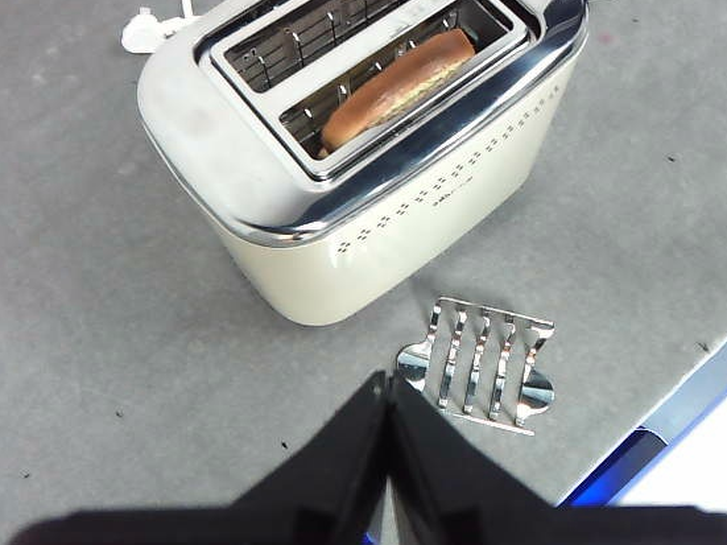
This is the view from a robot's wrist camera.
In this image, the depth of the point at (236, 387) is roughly 45.6 centimeters.
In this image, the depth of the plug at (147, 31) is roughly 55.8 centimeters.
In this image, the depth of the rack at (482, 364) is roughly 45.1 centimeters.
